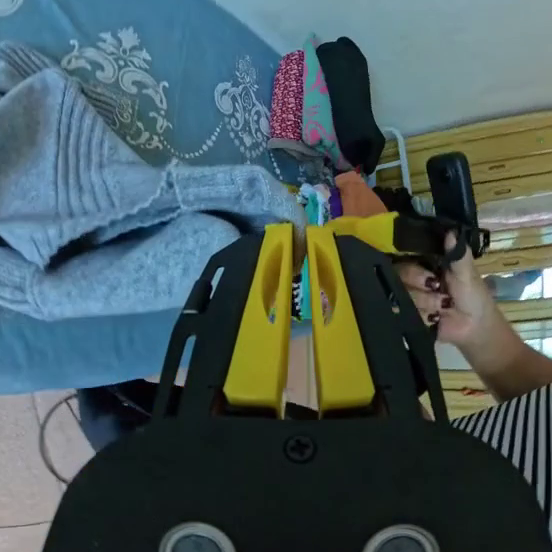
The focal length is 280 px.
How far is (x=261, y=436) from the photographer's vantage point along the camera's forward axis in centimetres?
5.5

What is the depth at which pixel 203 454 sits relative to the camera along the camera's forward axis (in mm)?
52

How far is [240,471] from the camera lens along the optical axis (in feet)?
0.163

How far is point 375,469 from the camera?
0.048 m

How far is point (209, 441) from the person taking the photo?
5.4 cm

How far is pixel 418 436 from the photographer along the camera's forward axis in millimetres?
51

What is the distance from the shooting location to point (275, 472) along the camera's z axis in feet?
0.162

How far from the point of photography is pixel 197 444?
54mm

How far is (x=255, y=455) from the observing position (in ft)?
0.171
